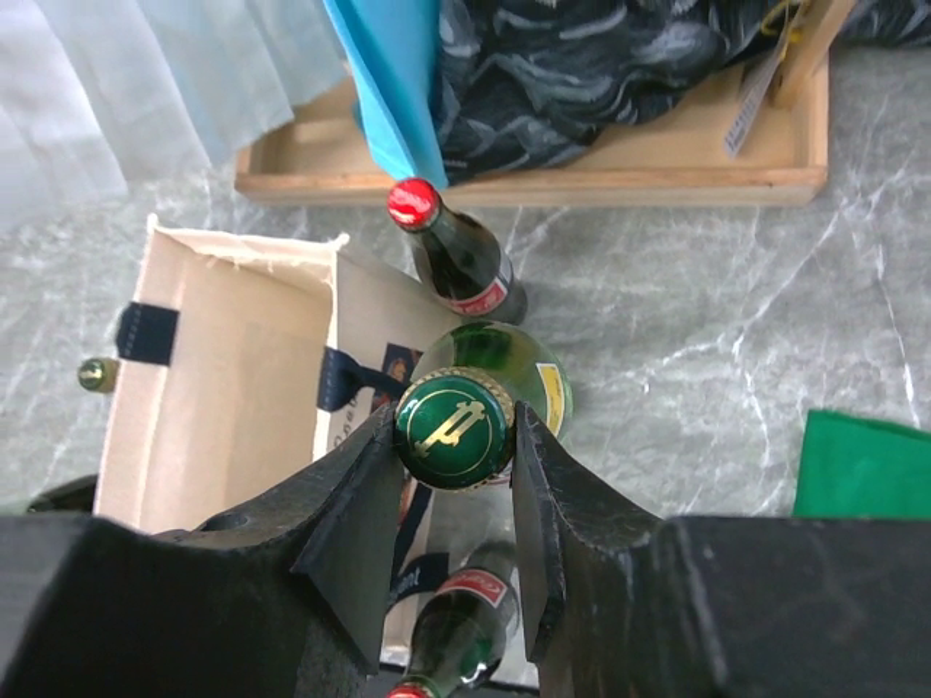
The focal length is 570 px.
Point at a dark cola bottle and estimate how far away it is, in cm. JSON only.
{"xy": [460, 261], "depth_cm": 36.8}
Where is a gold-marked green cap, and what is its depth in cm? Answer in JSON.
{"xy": [454, 420], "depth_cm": 12.7}
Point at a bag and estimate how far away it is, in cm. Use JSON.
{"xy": [230, 323], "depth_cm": 43.9}
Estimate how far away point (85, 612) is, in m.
0.031
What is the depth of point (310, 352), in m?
0.548
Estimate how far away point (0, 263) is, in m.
0.717
